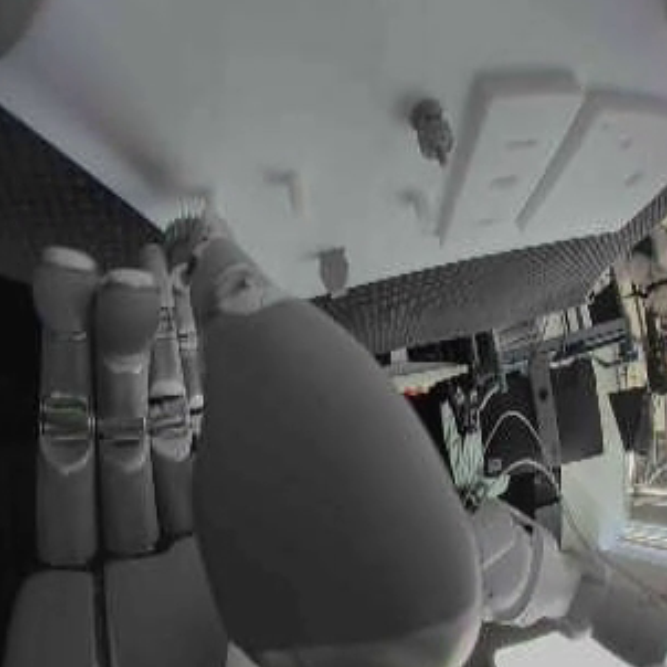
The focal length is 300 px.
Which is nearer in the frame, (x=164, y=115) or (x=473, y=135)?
(x=164, y=115)

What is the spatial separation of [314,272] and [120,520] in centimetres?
19.3

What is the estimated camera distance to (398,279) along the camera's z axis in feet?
0.937

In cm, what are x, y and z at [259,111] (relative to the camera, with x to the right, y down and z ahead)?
(-2.4, -6.6, 9.7)

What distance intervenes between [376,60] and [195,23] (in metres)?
0.059

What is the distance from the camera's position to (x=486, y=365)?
1.224 metres

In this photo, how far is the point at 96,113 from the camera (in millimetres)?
70

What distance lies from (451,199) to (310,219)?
8.3cm

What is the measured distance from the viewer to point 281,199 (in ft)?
0.480

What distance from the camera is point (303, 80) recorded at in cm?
9.0

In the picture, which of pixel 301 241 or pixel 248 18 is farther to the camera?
pixel 301 241

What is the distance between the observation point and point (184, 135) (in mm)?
95

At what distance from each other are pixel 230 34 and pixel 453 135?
0.103 meters

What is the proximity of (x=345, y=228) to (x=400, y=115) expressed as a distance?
0.077 m

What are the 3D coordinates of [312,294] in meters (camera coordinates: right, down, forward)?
(-0.019, -0.028, 0.271)

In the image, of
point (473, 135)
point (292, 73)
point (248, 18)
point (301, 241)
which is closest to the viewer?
point (248, 18)

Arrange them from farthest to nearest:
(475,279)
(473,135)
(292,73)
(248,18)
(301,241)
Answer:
(475,279)
(301,241)
(473,135)
(292,73)
(248,18)

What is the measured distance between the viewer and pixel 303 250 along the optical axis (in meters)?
0.198

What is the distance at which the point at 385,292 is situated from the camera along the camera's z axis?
314 mm

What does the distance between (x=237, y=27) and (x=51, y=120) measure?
0.231 ft

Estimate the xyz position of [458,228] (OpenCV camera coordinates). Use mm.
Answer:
(85, -55, 191)

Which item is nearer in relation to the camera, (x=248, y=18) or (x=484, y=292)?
(x=248, y=18)

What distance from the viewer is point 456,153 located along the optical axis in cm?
13.5
